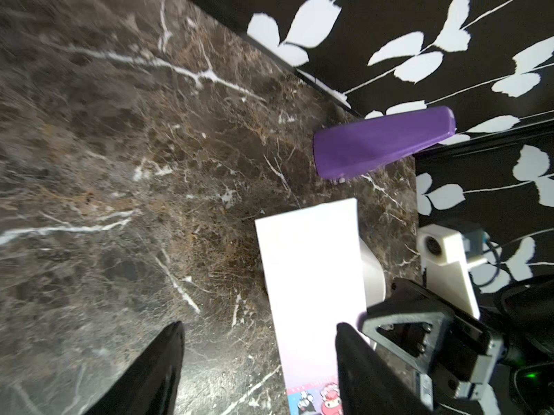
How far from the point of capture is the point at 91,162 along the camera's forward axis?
215 millimetres

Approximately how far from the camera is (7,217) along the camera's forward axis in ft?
0.567

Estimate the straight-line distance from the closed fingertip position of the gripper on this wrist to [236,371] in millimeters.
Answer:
266

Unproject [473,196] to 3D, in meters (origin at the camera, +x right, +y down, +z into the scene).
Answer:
(0.595, -0.034, 0.776)

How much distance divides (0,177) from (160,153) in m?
0.135

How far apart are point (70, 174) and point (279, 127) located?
0.989 ft

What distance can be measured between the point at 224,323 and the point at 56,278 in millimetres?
188

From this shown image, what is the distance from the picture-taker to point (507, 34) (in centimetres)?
41.6

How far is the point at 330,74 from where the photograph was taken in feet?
1.650

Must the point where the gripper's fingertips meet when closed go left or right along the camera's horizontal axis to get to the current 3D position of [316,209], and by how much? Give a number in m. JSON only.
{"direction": "right", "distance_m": 0.043}

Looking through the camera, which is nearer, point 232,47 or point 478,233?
point 478,233

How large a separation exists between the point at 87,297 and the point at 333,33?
1.644ft

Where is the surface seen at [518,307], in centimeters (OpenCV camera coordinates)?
(23.3, 9.1, 25.4)

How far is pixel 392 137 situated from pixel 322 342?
0.300m

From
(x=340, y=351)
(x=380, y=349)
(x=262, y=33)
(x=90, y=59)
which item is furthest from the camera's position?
(x=380, y=349)

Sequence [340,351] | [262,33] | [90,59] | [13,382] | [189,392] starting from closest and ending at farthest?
1. [340,351]
2. [13,382]
3. [90,59]
4. [189,392]
5. [262,33]

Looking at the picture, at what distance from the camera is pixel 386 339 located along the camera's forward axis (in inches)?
9.58

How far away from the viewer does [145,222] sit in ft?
0.805

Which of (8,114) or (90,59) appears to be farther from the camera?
(90,59)

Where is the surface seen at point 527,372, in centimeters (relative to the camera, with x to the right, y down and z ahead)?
(24.4, 15.1, 25.8)

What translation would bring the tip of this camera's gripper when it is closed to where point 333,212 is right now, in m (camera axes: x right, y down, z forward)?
(0.059, -0.045, 0.116)

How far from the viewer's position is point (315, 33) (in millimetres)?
408

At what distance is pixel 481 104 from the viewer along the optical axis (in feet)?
1.979

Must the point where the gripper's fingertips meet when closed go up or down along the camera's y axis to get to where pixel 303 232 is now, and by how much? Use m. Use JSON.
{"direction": "up", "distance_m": 0.028}

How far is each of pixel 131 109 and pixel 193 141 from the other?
0.250ft

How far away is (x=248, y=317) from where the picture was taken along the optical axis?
0.327 metres
